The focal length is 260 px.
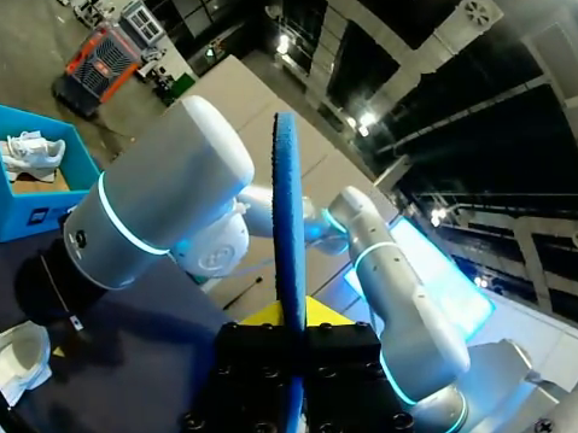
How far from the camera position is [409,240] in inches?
67.80

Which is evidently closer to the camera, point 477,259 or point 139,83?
point 139,83

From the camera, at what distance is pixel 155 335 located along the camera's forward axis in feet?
1.853

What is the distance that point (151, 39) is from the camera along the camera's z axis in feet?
7.002

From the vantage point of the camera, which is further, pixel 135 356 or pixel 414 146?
pixel 414 146

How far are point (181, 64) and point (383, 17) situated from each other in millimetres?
5762

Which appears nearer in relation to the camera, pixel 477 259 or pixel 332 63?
pixel 332 63

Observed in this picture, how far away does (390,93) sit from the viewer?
5748mm

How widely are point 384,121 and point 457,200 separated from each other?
3.367 m

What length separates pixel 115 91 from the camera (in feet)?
7.669

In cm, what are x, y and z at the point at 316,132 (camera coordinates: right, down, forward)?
(24.4, -75.0, 217.5)

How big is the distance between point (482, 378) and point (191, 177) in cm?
59.1

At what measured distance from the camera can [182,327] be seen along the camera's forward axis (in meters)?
0.697

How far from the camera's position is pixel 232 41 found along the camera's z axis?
273.45 inches

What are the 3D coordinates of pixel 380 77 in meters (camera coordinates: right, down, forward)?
(2.353, -3.560, 5.577)

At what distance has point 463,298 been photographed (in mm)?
1399

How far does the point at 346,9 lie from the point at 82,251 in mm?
6591
